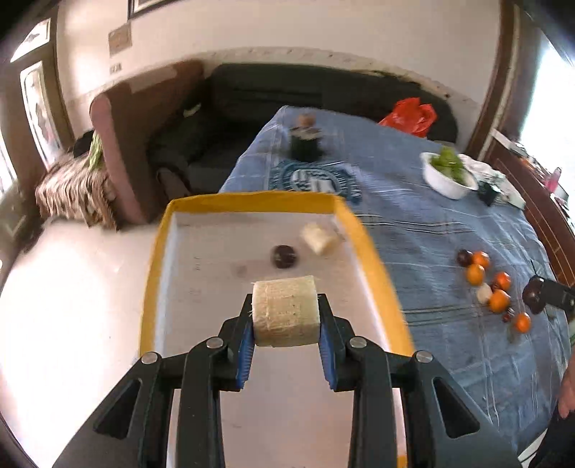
Input: Now find how far the spot at pixel (202, 68) is from the spot at pixel (150, 294). I need it in inches.
Output: around 73.6 inches
Input: When you look at this photo, can you tell me which of the two, the spot at pixel (388, 69) or the spot at pixel (150, 294), is positioned farther away from the camera that took it?
Output: the spot at pixel (388, 69)
Input: Guess how far the spot at pixel (464, 319) is from the lens. I need it in inches.
Output: around 8.7 inches
Input: From where the camera stands, is the spot at pixel (205, 424) or the spot at pixel (304, 250) closer?
Output: the spot at pixel (205, 424)
Input: Which is at a greater distance from the camera, the spot at pixel (300, 214) or the spot at pixel (202, 68)?
Output: the spot at pixel (202, 68)
